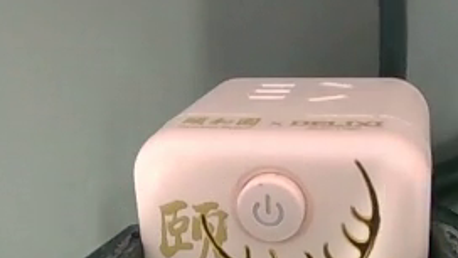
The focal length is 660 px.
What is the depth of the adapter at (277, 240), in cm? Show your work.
True span ≈ 5.3 cm
Endpoints: (142, 240), (426, 240)
Apparent span = 426 - 142 = 284 px
Depth = focal length · true span / apparent span = 660 · 5.3 / 284 = 12.3 cm
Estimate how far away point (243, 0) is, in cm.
18.8
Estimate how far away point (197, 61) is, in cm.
20.0
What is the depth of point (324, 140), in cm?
11.6
